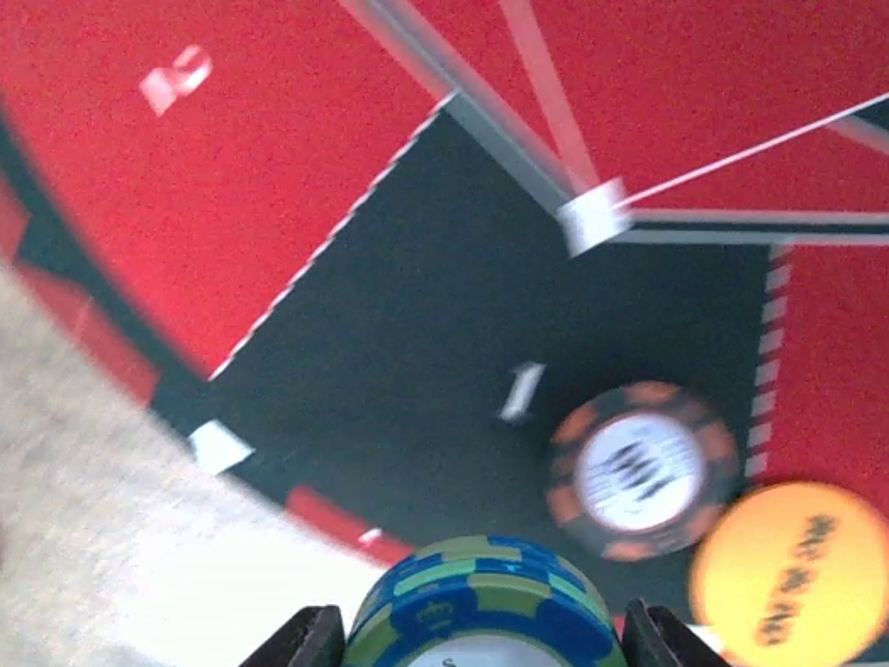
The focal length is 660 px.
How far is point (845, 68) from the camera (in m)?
0.154
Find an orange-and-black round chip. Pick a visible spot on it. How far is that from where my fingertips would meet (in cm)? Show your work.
Where the fingertips would meet: at (482, 646), depth: about 9.5 cm
Orange-and-black round chip: at (642, 457), depth: about 14.9 cm
Ahead = object depth - fingertip depth = 14.9 - 9.5 = 5.4 cm
Right of the fingertips: about 3.7 cm
Down from the fingertips: about -2.3 cm
Straight-line distance = sqrt(ahead^2 + right^2 + down^2) = sqrt(5.4^2 + 3.7^2 + (-2.3)^2) = 6.9 cm
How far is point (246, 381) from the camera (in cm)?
16.2
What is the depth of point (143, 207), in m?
0.159
